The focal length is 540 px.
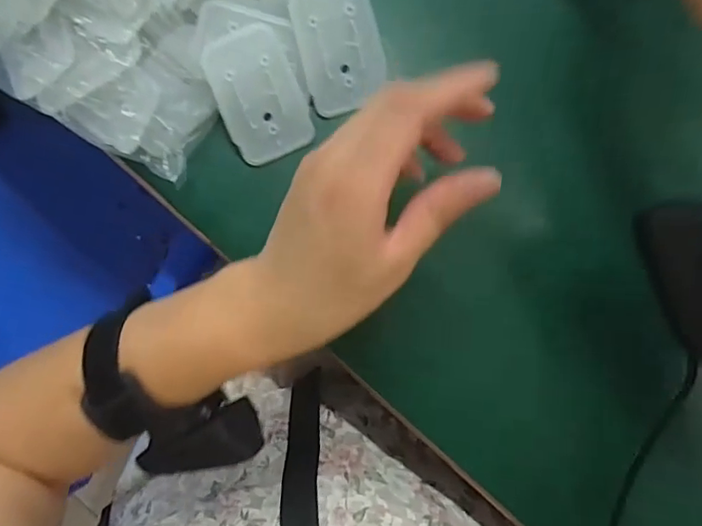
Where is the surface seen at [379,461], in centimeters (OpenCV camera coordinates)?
(1.8, 13.6, 37.2)

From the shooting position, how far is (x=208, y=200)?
0.323 meters

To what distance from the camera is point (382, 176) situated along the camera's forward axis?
8.32 inches

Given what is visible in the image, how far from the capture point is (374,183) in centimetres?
21.1

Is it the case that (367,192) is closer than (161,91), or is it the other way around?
(367,192)

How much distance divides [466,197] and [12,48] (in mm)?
249

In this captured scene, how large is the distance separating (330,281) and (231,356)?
0.055 m

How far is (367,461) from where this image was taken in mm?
365

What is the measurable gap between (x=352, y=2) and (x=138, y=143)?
0.456 feet

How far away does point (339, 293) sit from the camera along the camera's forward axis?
0.223 metres

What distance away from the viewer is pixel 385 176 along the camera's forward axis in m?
0.212

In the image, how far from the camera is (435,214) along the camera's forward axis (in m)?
0.228

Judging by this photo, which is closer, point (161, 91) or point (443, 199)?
point (443, 199)

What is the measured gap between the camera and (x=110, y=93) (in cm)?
28.3

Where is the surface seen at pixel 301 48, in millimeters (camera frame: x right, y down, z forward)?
(-28, -118, 295)

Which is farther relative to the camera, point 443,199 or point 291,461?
point 291,461

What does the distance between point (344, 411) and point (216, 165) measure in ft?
0.661

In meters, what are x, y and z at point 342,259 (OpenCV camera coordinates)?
(-0.004, -0.002, 0.216)

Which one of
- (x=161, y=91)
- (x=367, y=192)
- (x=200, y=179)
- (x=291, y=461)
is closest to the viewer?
(x=367, y=192)

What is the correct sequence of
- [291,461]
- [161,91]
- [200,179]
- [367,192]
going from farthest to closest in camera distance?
[291,461]
[200,179]
[161,91]
[367,192]

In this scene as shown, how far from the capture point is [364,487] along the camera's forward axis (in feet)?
1.128

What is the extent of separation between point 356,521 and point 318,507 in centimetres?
2.4
